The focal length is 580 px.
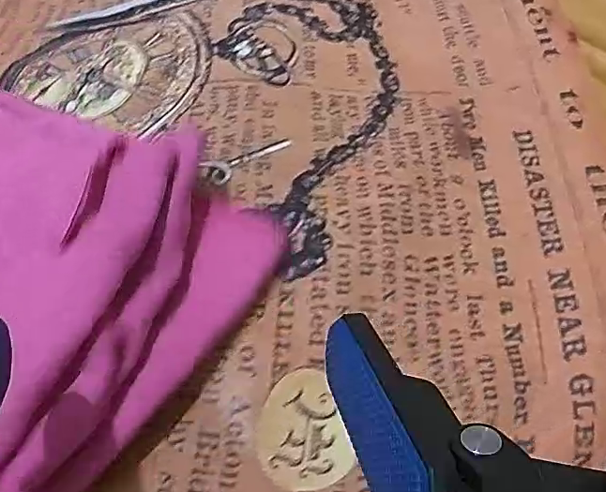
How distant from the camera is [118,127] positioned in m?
0.261

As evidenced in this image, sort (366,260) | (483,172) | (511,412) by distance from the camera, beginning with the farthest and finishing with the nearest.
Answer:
(483,172) → (366,260) → (511,412)

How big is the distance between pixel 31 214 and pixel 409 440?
0.150m

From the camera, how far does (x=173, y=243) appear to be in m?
0.187

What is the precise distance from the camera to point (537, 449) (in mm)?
175

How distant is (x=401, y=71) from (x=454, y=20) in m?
0.051

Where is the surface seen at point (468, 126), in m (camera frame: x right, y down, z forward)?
(0.079, -0.053, 0.258)

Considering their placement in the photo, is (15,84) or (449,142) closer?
(449,142)

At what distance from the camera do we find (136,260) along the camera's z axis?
0.580 ft

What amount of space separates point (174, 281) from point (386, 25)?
0.202m

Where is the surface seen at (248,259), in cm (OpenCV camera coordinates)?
(-1.9, 0.4, 19.9)

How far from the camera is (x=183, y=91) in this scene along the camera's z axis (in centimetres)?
26.9

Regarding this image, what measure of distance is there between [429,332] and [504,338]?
0.095 feet

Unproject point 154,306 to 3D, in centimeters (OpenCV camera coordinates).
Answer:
(-4.6, 1.9, 17.6)

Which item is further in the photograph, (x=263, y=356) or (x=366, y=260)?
(x=366, y=260)

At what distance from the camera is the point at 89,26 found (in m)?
0.331

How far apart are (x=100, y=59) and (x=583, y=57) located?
0.859 ft

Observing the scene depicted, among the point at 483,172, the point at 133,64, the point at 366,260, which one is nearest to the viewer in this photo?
the point at 366,260

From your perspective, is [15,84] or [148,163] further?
[15,84]

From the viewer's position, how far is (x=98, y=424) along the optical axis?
0.152 meters

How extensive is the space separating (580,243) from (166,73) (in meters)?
0.211

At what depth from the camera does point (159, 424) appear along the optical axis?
16.6 cm

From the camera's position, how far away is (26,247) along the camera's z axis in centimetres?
17.3
